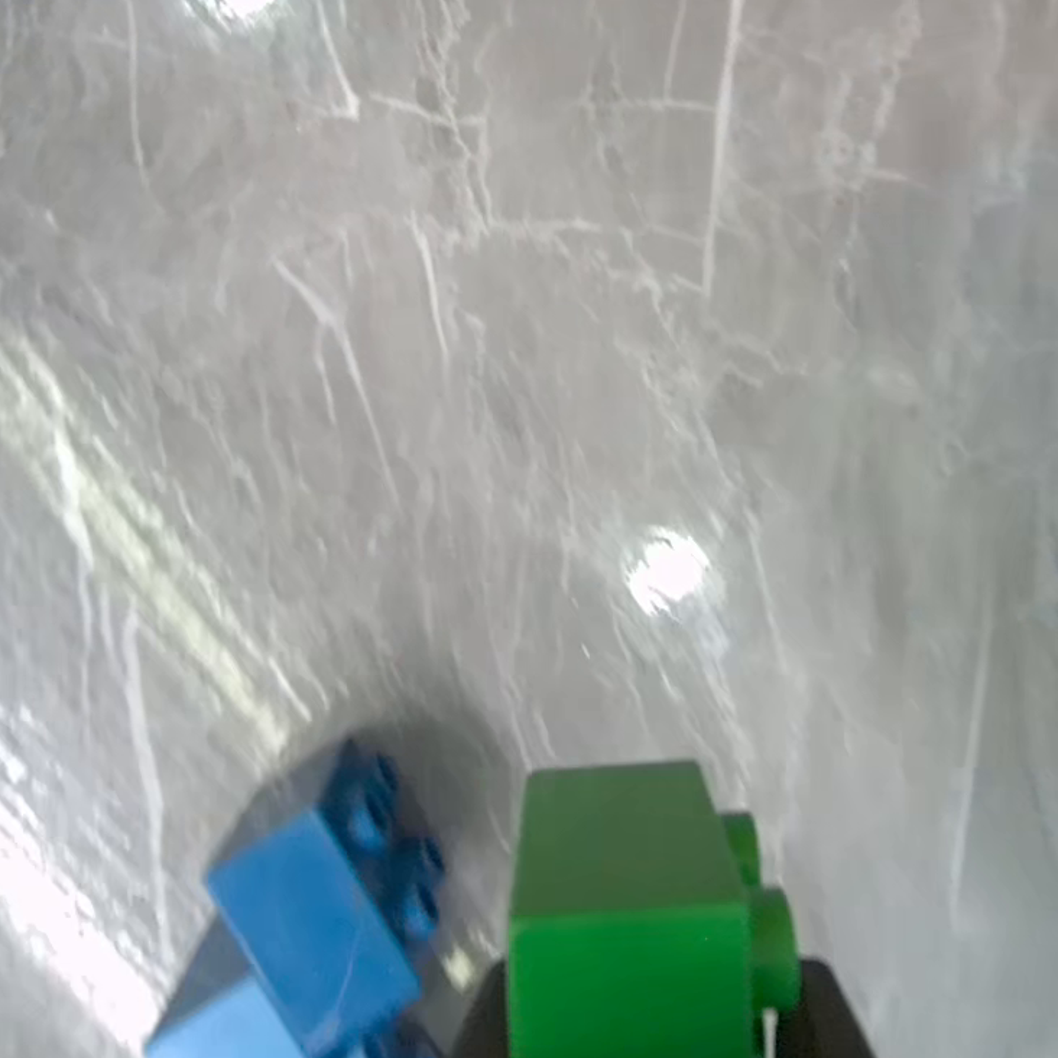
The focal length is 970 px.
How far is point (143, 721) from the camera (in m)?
0.171
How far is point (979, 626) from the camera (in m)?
0.196
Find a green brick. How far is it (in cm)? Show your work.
Position in the image: (651, 944)
Edges: (511, 1050), (757, 1038)
Apparent size = √((757 − 511)² + (1050 − 1038)²) = 246 px
Physical size ≈ 1.9 cm
Distance from the camera = focal length × physical size ÷ apparent size = 970 × 1.9 ÷ 246 = 7.5 cm
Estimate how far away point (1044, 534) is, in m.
0.198
